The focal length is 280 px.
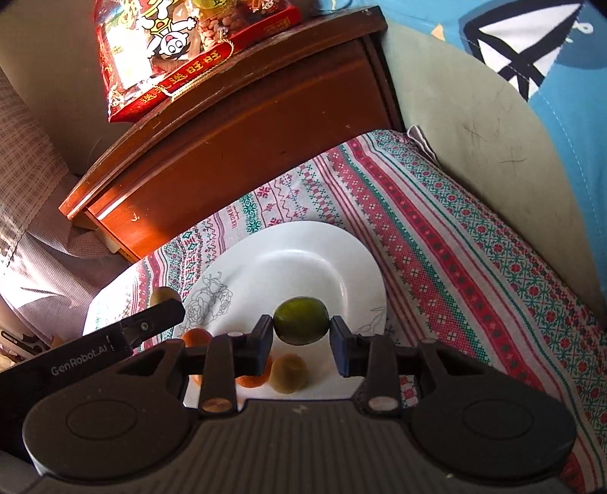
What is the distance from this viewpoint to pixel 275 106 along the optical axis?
28.6cm

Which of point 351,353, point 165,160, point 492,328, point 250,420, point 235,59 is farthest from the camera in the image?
point 165,160

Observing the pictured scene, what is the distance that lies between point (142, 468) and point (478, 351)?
0.596 feet

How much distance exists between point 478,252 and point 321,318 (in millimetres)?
133

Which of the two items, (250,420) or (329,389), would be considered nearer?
(250,420)

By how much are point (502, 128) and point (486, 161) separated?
0.152 feet

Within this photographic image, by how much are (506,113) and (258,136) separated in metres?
0.261

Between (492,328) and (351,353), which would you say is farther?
(492,328)

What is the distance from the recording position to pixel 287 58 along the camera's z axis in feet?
0.778

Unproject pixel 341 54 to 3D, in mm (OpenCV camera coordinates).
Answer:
(45, -220, 250)

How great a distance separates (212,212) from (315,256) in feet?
0.626

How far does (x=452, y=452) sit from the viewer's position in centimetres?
3.8

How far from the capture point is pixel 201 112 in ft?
0.892

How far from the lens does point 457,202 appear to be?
212mm

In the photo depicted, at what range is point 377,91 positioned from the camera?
0.289 meters

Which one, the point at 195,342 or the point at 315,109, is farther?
the point at 315,109

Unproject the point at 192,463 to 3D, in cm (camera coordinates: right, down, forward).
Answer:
(-1.9, 3.7, 3.8)

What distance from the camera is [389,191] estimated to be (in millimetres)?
265

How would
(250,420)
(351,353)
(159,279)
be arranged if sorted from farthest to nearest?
(159,279) → (351,353) → (250,420)

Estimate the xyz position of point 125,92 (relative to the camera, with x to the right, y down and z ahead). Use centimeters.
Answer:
(-32.4, -30.2, 38.4)

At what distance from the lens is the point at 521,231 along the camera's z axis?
17.4 centimetres

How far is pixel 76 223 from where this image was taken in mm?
487

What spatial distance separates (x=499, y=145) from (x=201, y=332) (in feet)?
0.925
